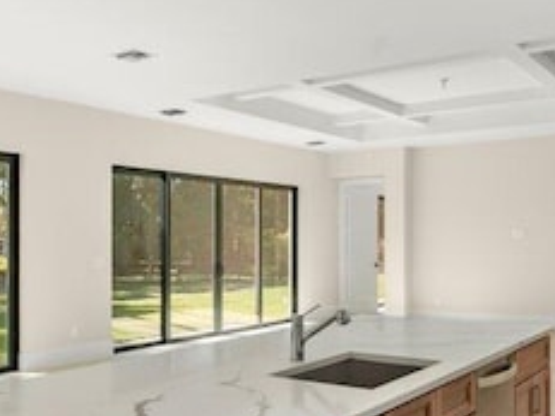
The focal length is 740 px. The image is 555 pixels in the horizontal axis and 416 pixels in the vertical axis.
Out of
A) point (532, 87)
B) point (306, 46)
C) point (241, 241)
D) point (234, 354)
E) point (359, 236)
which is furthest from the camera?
point (359, 236)

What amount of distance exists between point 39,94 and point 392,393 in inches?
219

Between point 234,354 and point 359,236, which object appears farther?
point 359,236

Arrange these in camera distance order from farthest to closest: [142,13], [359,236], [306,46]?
[359,236], [306,46], [142,13]

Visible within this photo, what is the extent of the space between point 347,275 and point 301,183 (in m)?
1.82

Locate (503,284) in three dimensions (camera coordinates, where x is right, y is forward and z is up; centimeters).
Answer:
(304, 1094, -111)

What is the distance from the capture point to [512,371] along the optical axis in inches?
121

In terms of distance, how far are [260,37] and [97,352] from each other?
3.77 m

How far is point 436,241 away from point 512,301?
1348 mm

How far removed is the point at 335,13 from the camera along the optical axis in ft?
15.9

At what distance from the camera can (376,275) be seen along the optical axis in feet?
39.6

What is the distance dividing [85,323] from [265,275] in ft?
12.0

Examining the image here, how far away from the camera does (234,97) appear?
757 cm

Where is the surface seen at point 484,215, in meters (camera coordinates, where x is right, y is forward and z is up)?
(2.82, 11.14, -0.14)

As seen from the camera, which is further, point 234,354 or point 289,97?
point 289,97

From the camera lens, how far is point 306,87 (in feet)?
23.9

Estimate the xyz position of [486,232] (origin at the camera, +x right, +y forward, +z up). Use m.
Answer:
(2.85, 11.11, -0.38)

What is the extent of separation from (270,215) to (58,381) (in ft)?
28.1

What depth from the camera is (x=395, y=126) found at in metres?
9.93

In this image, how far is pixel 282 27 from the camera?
5.08 m

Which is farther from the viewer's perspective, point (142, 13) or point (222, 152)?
point (222, 152)

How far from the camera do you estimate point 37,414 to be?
5.60ft

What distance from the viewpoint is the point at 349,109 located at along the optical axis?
29.4 feet
